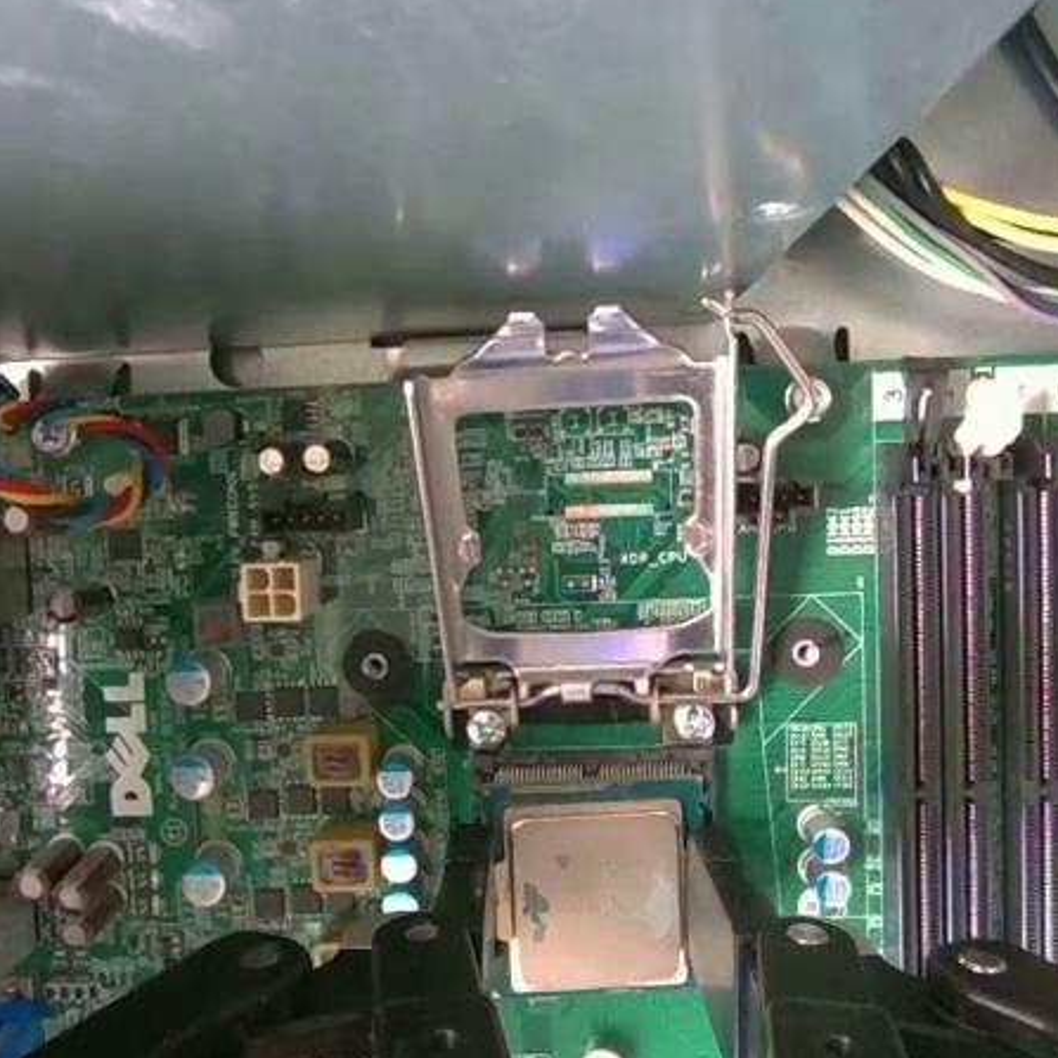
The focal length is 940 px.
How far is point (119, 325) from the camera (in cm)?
14.0
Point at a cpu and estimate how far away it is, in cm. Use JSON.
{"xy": [595, 895], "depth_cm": 15.7}
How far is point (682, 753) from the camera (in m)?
0.161
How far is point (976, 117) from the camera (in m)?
0.165
